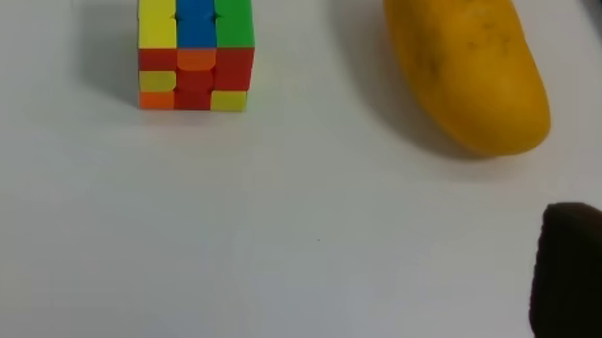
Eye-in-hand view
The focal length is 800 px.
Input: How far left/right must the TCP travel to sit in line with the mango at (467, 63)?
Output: Right by 8.7 cm
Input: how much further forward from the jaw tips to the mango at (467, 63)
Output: 14.0 cm
